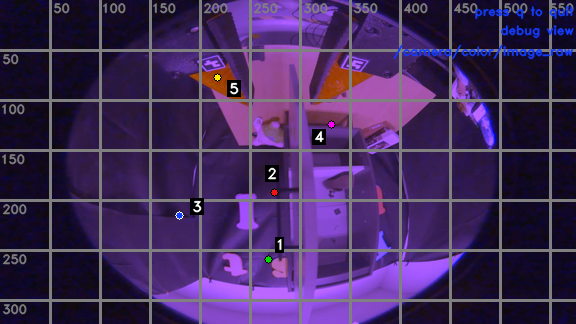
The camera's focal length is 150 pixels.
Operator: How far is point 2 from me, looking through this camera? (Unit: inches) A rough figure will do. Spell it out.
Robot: forty-three inches
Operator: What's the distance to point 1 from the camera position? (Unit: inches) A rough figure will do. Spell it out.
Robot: thirty-four inches
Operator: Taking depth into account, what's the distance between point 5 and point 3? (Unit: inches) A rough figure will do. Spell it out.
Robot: forty-four inches
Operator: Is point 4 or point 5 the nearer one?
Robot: point 5
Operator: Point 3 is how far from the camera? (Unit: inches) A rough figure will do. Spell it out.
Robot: thirty inches
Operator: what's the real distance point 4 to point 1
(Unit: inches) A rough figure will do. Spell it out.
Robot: forty-eight inches
